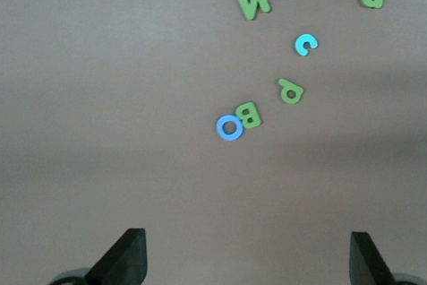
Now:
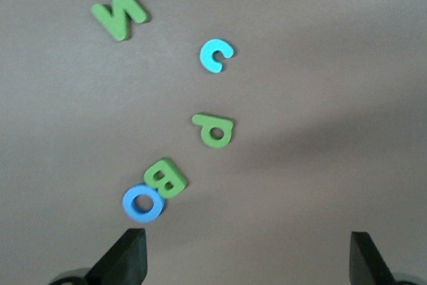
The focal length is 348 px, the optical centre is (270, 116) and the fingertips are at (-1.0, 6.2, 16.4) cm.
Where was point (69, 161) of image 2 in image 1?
[190, 87]
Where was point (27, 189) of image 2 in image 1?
[157, 98]
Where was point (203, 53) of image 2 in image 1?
[298, 41]
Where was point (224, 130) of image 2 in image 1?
[296, 93]
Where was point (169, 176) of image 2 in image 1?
[252, 113]
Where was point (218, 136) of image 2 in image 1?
[291, 96]
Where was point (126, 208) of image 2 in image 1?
[218, 128]
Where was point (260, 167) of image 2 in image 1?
[311, 123]
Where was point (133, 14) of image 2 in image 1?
[262, 5]
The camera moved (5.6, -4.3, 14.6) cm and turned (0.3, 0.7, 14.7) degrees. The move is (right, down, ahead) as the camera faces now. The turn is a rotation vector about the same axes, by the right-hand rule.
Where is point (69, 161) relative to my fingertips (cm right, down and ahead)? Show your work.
Match in image 1: (190, 87)
Lens distortion: small
Without the rotation = (190, 87) rotated by (-0.3, -0.7, -14.7) degrees = (181, 111)
Parallax in x = 181 - 69 = 112 px
Pixels from centre = 181 - 270 = -89 px
Depth = (focal length * move right - pixels from centre * move ahead) / parallax = (348 * 5.6 - (-89) * 14.6) / 112 = (1948.8 - (-1299.4)) / 112 = 3248.2 / 112 = 29.0 cm
Right of the camera: about -16.9 cm
Down from the camera: about 3.8 cm
From the fingertips = (right, down, depth) - fingertips = (-16.9, 3.8, 29.0) - (-1.0, 6.2, 16.4) = (-15.9, -2.4, 12.6) cm
If I closed now, would that point be between the fingertips? no
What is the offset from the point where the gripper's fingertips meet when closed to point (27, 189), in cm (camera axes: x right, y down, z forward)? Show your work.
Match in image 1: (157, 98)
Lens distortion: small
Without the rotation = (157, 98) rotated by (-0.3, -0.7, -14.7) degrees = (152, 130)
Parallax in x = 152 - 27 = 125 px
Pixels from centre = 152 - 270 = -118 px
Depth = (focal length * move right - pixels from centre * move ahead) / parallax = (348 * 5.6 - (-118) * 14.6) / 125 = (1948.8 - (-1722.8)) / 125 = 3671.6 / 125 = 29.4 cm
Right of the camera: about -20.8 cm
Down from the camera: about 6.2 cm
From the fingertips = (right, down, depth) - fingertips = (-20.8, 6.2, 29.4) - (-1.0, 6.2, 16.4) = (-19.8, 0.0, 13.0) cm
If I closed now, would that point be between the fingertips? no
